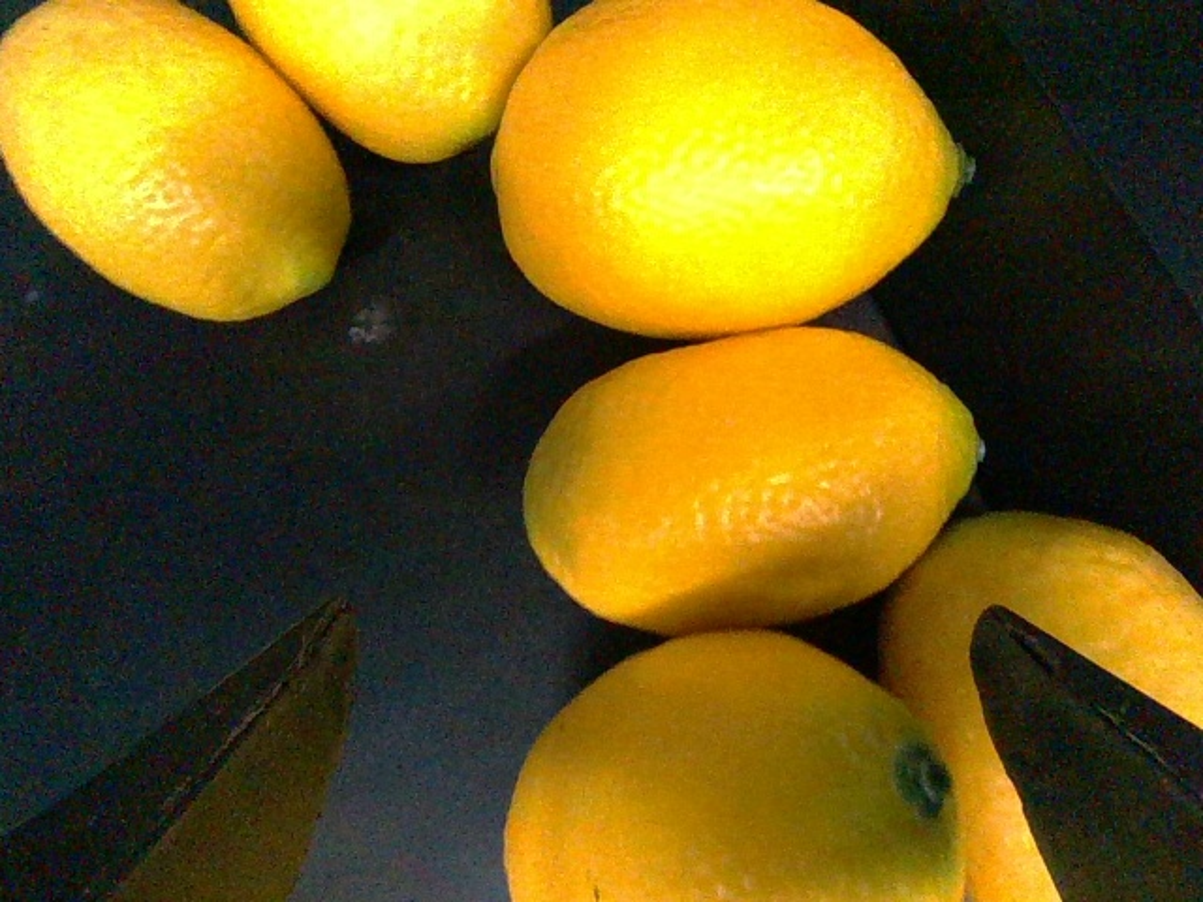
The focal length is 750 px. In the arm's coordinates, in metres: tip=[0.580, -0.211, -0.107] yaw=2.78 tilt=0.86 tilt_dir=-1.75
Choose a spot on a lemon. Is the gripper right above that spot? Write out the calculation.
Lemon: pixel (722, 782)
Where the gripper would land: (675, 639)
Gap right in the image ≈ 0.007 m
Gap up in the image ≈ -0.020 m
Image right, in the arm's axes = (cos(yaw), sin(yaw)) = (cos(2.78), sin(2.78)) = (-0.935, 0.354)
Image up, in the arm's axes = (-sin(yaw), cos(yaw)) = (-0.354, -0.935)
Move = gap right * image right + gap up * image up = 0.007 * (-0.935, 0.354) + (-0.020) * (-0.354, -0.935) = (0.001, 0.021) m
New position = tip + move = (0.580, -0.211) + (0.001, 0.021) = (0.581, -0.190) m
Distance to move = sqrt(0.001^2 + 0.021^2) = 0.021 m
Lined up (within 0.02 m)? 0.021 >= 0.02, so no
